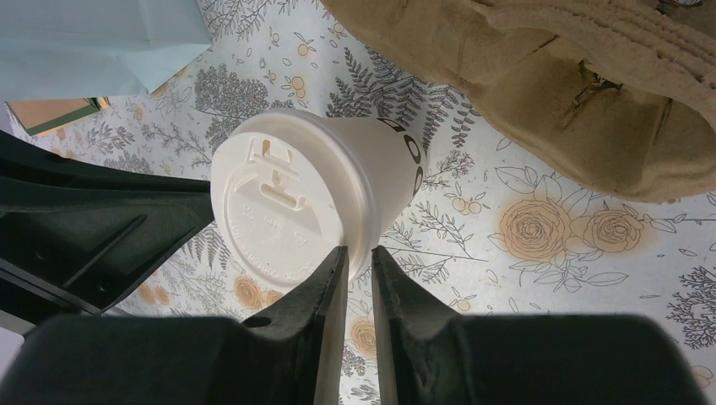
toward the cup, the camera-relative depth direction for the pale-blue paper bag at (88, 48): closer
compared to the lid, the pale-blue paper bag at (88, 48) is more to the left in this shot.
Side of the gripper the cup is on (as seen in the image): left
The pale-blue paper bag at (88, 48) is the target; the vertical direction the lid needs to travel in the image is up.
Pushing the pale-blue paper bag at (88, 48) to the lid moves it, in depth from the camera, closer
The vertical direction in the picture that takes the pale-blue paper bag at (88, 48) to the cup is down.
